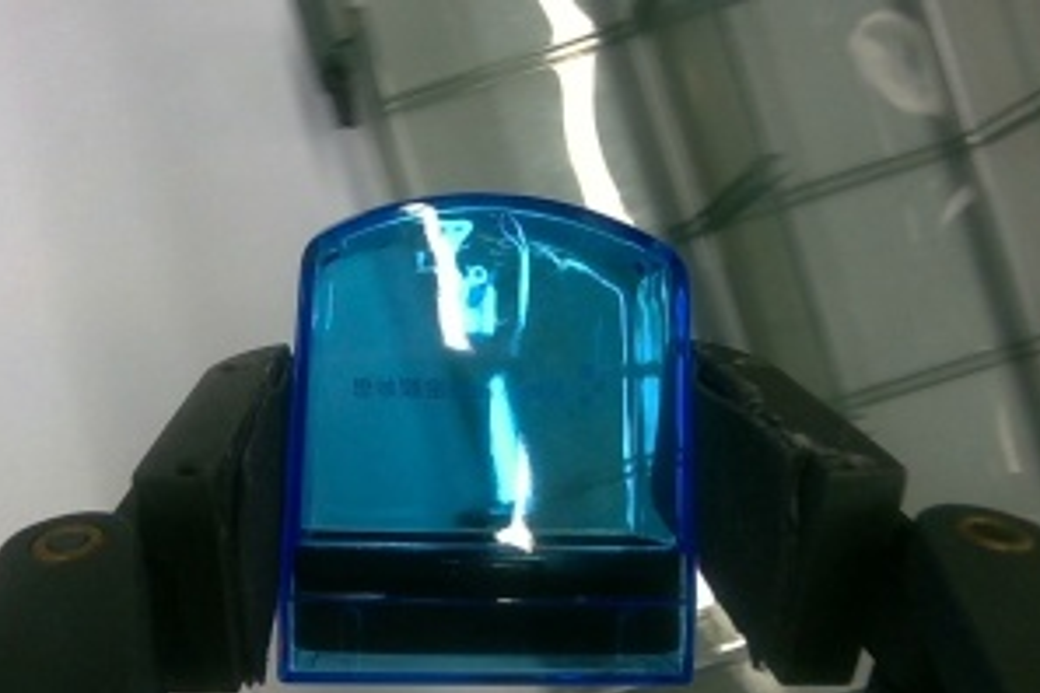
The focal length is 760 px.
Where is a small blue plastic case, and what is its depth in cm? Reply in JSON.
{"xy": [491, 568], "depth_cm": 8.4}
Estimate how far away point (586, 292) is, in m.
0.09
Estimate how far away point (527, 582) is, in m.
0.08
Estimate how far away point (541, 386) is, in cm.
8.7
